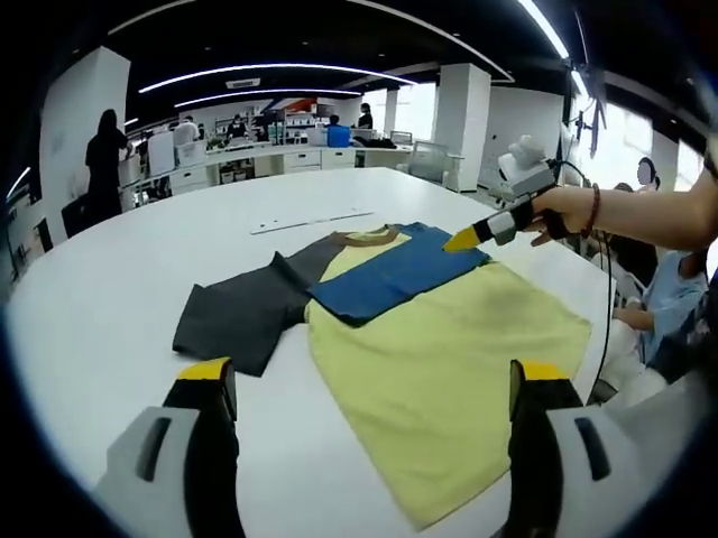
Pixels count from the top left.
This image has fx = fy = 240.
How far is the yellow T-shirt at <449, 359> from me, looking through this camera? Somewhere near 22.3 cm.
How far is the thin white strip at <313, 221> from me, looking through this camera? Somewhere near 50.7 cm.
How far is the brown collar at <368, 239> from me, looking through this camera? Somewhere near 43.3 cm.
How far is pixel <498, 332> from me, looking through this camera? Somewhere near 25.5 cm.
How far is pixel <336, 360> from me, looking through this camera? Somewhere near 21.8 cm.
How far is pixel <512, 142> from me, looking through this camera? Somewhere near 385.1 cm.
